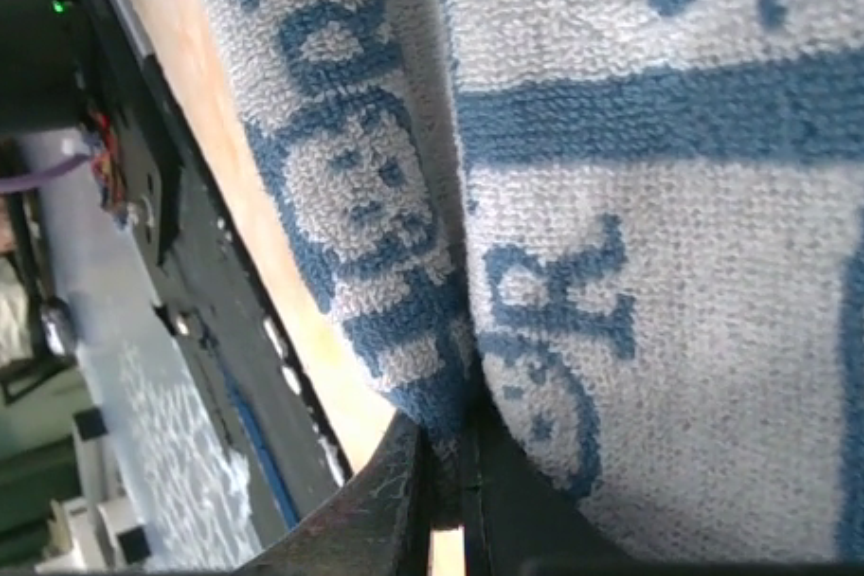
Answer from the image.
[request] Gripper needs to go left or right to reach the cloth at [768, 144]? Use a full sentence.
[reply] To center on the cloth at [768, 144], the arm must translate right.
